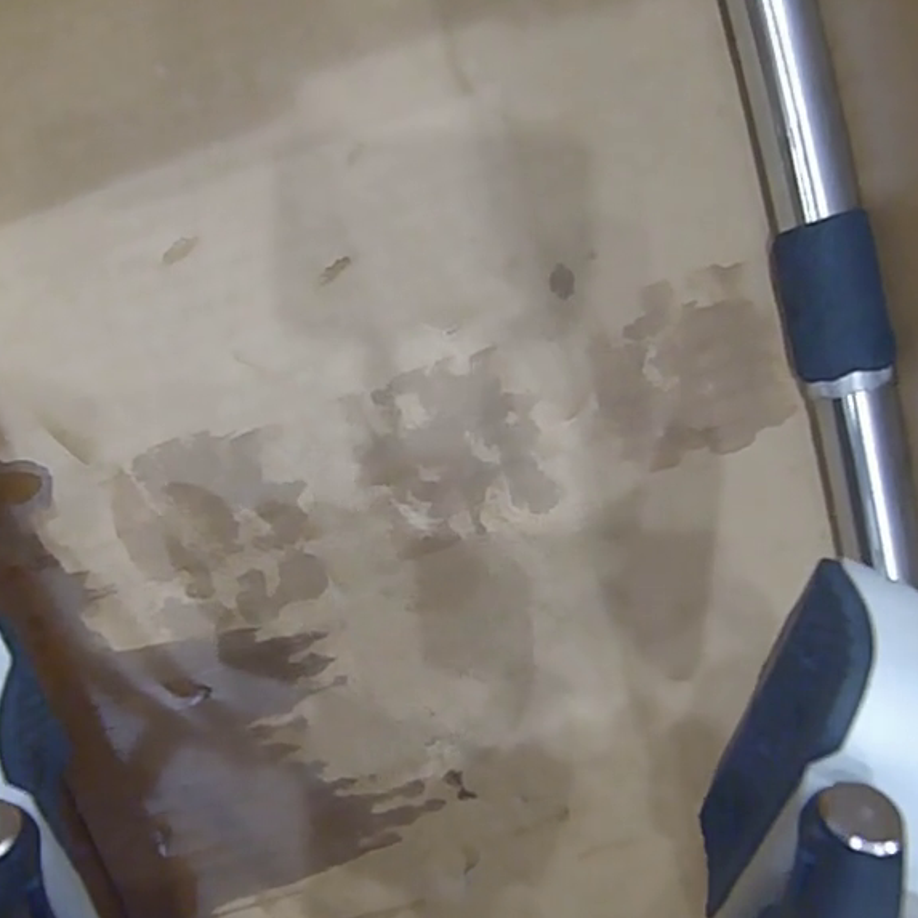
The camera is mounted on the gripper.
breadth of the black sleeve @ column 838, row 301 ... 2 centimeters
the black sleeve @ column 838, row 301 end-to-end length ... 3 centimeters
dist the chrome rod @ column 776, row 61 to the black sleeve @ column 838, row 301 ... 5 centimeters
